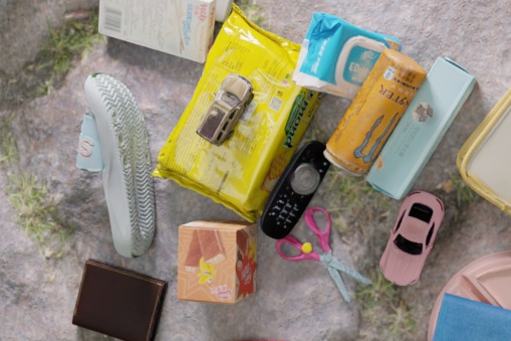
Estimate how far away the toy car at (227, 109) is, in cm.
112.1
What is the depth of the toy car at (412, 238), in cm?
114.1
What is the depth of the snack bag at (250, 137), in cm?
117.0
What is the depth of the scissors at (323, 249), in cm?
118.1
